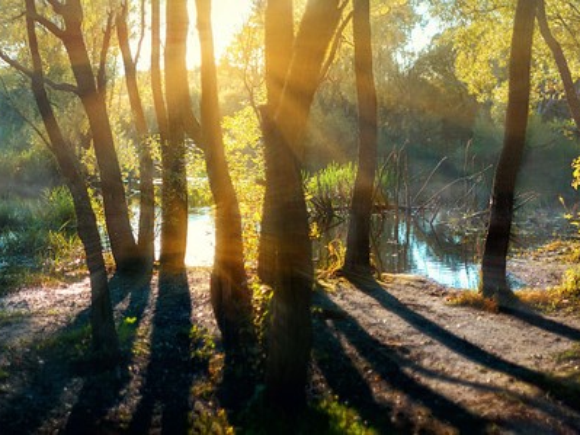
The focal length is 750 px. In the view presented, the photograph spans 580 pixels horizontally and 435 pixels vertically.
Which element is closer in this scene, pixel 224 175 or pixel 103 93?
pixel 224 175

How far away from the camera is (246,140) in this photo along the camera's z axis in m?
11.4

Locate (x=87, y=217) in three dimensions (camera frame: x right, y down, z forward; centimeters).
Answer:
(-175, 0, 635)

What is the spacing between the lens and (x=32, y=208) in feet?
73.3

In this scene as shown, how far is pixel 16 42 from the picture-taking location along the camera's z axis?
53.8ft

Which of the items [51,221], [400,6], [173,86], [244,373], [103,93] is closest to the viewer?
[244,373]

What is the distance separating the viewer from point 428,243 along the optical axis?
71.5ft

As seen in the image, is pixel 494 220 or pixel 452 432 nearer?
pixel 452 432

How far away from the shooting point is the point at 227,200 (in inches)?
316

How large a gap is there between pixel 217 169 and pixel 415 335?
2.80 meters

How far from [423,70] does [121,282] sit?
30890 mm

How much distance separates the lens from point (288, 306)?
5.59 meters

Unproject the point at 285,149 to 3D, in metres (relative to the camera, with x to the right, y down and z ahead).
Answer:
(-0.04, -0.50, 5.57)

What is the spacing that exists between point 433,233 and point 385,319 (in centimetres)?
1475

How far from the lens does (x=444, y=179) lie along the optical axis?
3801 centimetres

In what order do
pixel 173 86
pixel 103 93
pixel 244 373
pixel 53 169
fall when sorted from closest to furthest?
pixel 244 373 < pixel 173 86 < pixel 103 93 < pixel 53 169

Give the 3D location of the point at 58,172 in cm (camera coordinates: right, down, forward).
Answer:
(-940, -184, 2958)

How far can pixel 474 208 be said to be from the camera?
26.1 m

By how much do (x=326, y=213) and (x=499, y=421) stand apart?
9826 mm

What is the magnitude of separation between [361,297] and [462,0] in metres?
8.30

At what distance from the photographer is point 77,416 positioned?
5.83m

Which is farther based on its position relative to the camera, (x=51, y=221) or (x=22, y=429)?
(x=51, y=221)

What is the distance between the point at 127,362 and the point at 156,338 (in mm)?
889
